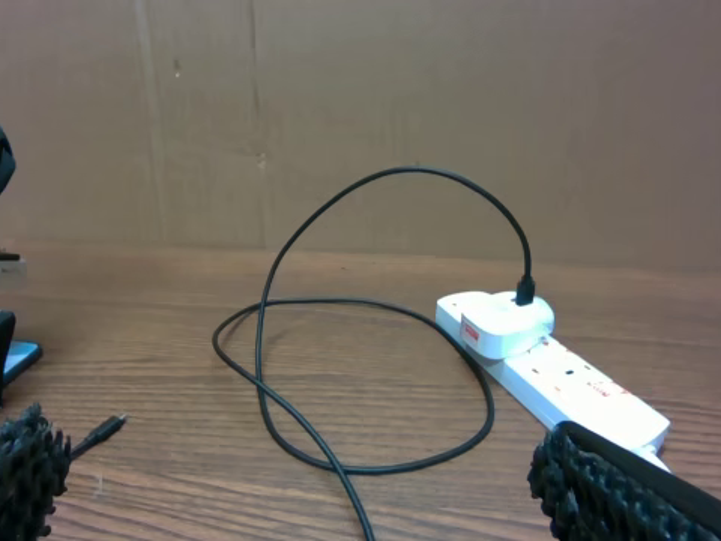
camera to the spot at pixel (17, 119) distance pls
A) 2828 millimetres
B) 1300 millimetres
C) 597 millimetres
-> C
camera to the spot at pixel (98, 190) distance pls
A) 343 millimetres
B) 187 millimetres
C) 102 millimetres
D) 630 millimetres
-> D
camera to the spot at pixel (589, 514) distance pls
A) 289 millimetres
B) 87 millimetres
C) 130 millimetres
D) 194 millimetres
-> B
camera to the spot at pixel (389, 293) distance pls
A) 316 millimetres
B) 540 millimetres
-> B
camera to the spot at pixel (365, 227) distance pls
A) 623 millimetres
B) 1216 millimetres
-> A
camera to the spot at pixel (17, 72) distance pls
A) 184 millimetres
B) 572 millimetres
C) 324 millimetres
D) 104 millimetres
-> B
